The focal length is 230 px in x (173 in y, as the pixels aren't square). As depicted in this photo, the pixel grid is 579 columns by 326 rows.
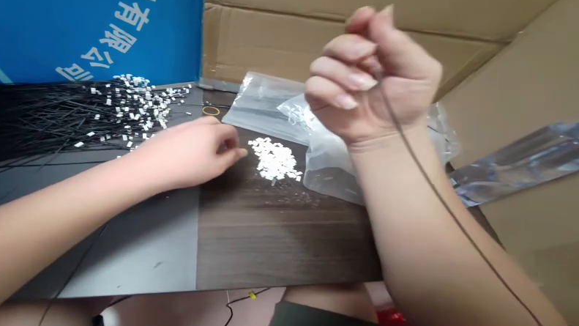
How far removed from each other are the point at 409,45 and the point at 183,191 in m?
0.273

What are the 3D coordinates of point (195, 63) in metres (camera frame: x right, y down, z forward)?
(-0.180, -0.254, 0.408)

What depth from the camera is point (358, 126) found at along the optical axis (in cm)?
22.6

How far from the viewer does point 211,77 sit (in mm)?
421

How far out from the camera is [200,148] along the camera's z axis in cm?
20.1

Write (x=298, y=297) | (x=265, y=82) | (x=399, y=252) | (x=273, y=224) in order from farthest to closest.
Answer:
(x=265, y=82), (x=298, y=297), (x=273, y=224), (x=399, y=252)

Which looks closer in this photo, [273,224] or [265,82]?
[273,224]

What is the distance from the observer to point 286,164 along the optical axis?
1.160 ft

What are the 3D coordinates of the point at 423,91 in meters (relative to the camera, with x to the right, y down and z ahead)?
(0.093, -0.070, 0.197)

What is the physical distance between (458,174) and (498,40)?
26.1 cm

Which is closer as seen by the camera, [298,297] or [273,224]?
[273,224]

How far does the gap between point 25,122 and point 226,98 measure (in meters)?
0.331

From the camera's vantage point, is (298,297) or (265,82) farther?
(265,82)

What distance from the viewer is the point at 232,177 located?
12.19 inches

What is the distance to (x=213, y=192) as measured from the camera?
0.287 meters

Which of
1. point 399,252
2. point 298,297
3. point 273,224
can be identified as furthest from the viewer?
point 298,297

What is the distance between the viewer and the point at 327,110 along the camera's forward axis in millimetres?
226

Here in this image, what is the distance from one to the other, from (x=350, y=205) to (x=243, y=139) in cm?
19.6

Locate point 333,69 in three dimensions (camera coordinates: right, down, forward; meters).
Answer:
(0.030, -0.092, 0.182)

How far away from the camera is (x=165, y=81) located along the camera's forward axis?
16.96 inches

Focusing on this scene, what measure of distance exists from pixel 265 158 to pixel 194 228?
165mm

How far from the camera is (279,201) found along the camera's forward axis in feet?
1.005

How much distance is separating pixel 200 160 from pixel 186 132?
0.038 metres
